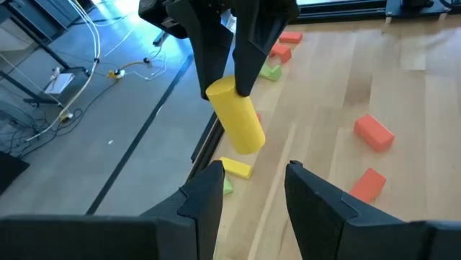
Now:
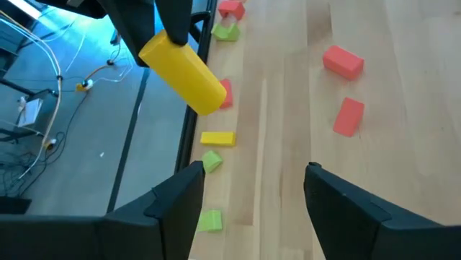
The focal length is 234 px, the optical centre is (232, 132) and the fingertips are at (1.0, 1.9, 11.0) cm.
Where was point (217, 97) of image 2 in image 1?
[258, 144]
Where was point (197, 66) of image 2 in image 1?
[252, 117]
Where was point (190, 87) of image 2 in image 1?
[241, 132]
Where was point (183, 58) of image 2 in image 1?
[243, 108]
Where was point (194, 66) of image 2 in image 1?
[250, 116]
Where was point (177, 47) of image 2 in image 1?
[240, 97]
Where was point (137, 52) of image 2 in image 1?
[205, 88]
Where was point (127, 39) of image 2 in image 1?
[201, 76]
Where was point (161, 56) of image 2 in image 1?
[225, 101]
